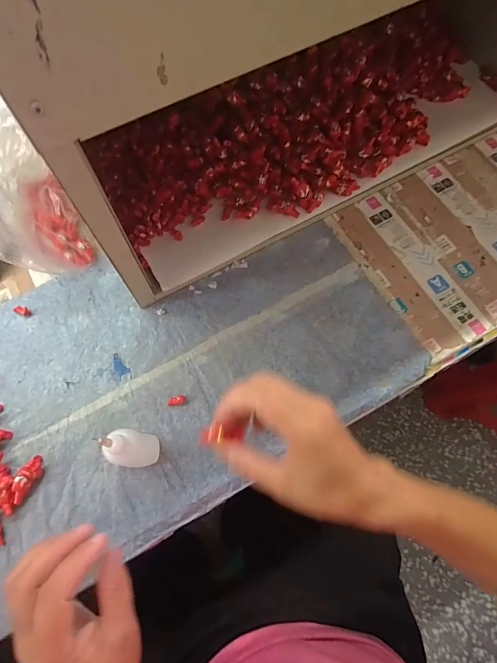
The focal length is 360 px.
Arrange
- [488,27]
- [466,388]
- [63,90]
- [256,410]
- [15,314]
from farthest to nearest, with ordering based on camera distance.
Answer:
[466,388], [488,27], [15,314], [256,410], [63,90]

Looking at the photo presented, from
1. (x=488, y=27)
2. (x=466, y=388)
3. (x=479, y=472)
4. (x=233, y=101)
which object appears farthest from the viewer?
(x=479, y=472)

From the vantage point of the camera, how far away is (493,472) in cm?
101.5

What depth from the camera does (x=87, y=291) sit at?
16.09 inches

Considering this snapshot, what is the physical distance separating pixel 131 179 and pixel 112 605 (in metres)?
0.414

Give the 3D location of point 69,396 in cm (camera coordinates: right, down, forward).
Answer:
(-18.5, 6.7, 36.6)

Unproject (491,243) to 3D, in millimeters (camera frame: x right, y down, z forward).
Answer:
(288, -104, 441)

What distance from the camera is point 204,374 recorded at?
1.244 feet

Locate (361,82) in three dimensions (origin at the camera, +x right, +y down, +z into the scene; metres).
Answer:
(0.138, -0.304, 0.457)

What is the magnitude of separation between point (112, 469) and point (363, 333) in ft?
0.961

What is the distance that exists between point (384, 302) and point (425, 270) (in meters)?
0.068

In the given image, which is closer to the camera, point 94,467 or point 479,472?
point 94,467

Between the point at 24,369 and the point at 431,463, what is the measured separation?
1.048m

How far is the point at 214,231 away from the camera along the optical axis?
1.395ft

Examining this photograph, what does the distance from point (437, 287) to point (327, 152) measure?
20.2 cm

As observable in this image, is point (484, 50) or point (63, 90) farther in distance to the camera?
point (484, 50)

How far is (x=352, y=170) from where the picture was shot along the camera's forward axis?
1.468 feet

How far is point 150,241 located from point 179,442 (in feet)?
0.738

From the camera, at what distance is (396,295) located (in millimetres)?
415

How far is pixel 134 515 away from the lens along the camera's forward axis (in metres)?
0.330

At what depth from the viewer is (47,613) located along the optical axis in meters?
0.218

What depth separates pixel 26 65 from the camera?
169mm

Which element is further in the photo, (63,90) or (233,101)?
(233,101)
